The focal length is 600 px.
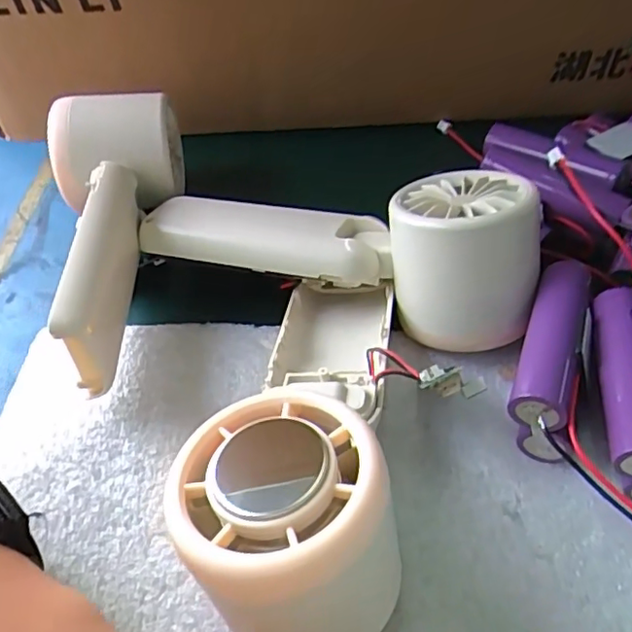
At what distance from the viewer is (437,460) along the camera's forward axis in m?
0.210

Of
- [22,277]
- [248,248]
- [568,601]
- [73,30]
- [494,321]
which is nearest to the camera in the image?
[568,601]

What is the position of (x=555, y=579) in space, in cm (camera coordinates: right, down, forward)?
(7.4, 8.1, 18.5)

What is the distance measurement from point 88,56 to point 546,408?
29.3 centimetres

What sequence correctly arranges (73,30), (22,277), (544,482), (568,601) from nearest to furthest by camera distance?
(568,601) < (544,482) < (73,30) < (22,277)

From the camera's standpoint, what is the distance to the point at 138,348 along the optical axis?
25.2 centimetres

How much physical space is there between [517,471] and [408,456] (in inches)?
1.47

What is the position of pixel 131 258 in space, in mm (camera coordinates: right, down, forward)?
(-81, -26, 265)

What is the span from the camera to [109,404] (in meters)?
0.234

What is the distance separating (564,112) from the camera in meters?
0.345

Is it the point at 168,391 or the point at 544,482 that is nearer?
the point at 544,482

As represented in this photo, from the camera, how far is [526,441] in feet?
0.664

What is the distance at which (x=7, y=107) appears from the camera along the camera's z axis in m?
0.342

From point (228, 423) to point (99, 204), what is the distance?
12.8 cm

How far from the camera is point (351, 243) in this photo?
239 millimetres

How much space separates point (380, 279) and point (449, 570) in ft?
0.367

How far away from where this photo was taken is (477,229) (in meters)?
0.204

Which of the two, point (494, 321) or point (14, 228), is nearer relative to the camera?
point (494, 321)

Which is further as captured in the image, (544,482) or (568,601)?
(544,482)

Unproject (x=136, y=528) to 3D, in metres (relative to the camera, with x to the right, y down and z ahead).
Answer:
(-0.061, 0.072, 0.203)

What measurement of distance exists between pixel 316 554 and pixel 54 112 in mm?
244

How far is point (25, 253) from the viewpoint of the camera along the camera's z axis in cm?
133.3

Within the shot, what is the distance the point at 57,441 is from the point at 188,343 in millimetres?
62
